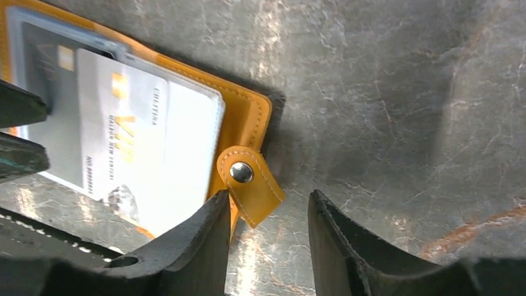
Estimate the distance from the fingertips to the card holder at pixel [256, 194]. I need it in mm. 8 mm.
